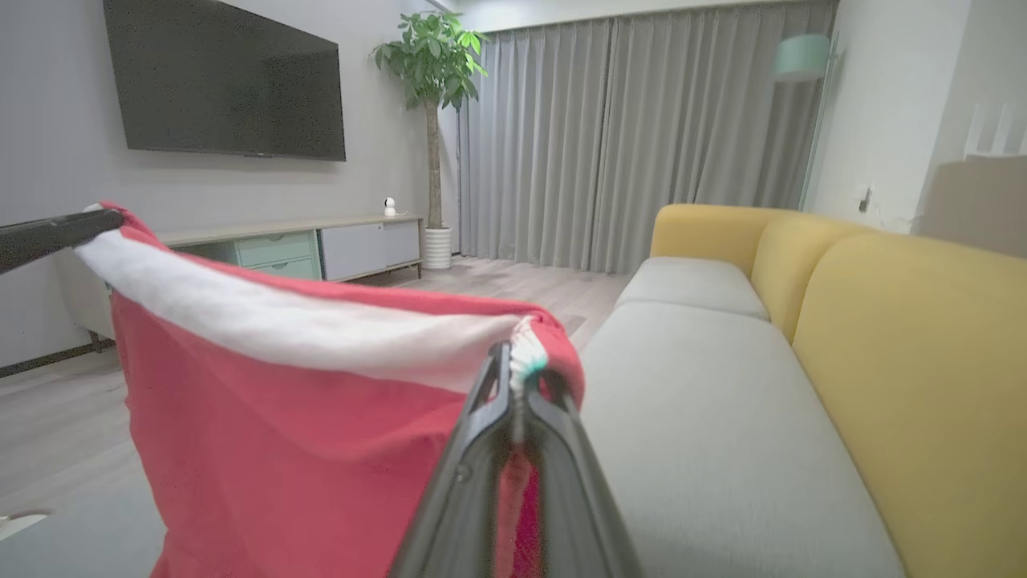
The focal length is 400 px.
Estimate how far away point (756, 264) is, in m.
2.161
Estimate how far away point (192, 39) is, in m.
1.746
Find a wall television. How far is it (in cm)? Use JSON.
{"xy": [224, 79], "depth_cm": 190.8}
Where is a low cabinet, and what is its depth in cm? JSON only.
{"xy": [320, 248], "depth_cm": 231.4}
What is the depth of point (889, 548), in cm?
47.9
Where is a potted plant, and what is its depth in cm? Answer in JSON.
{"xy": [434, 64], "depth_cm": 299.1}
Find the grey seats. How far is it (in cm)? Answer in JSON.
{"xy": [706, 401], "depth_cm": 76.5}
